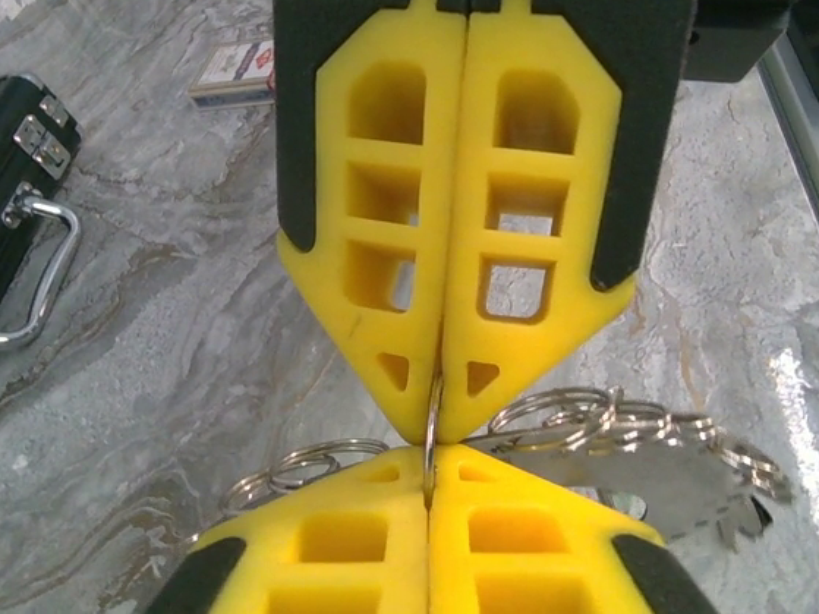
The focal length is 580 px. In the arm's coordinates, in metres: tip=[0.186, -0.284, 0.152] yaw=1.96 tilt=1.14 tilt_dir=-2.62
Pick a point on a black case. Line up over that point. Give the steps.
Black case: pixel (8, 131)
Spot straight below the gripper: (529, 606)
Error right in the picture ≈ -0.299 m
Error up in the picture ≈ 0.265 m
Picture right, in the arm's axes = (cos(yaw), sin(yaw)) = (cos(1.96), sin(1.96)) = (-0.379, 0.925)
Picture up, in the arm's axes = (-sin(yaw), cos(yaw)) = (-0.925, -0.379)
Move = error right · picture right + error up · picture up = -0.299 · (-0.379, 0.925) + 0.265 · (-0.925, -0.379) = (-0.132, -0.377) m
New position = tip + move = (0.186, -0.284) + (-0.132, -0.377) = (0.054, -0.661) m
Distance to move = √((-0.132)² + (-0.377)²) = 0.399 m
Lined up to begin with (within 0.02 m)? 0.399 ≥ 0.02, so no
